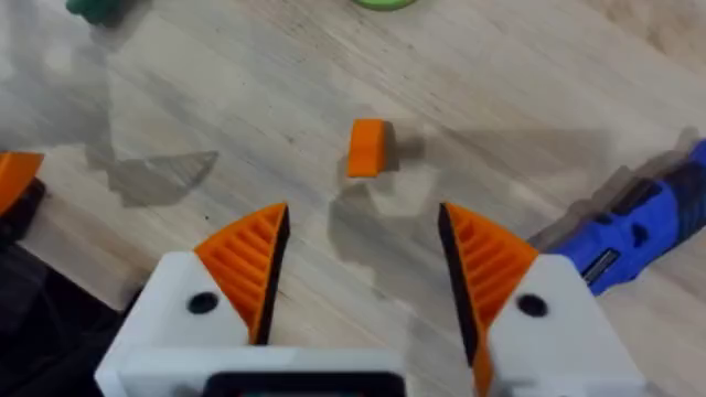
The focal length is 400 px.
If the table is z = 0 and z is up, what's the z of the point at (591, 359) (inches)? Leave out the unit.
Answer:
9.5
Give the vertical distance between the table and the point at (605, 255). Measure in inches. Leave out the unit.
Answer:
1.7
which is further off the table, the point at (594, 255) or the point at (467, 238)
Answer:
point at (467, 238)
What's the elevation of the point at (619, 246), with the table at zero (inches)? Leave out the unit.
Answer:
1.6
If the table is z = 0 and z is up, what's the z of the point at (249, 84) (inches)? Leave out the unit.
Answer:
0.0
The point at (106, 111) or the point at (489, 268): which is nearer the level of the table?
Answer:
point at (106, 111)
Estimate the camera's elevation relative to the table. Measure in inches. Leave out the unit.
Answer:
13.6
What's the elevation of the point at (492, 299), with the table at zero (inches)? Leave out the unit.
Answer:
8.6
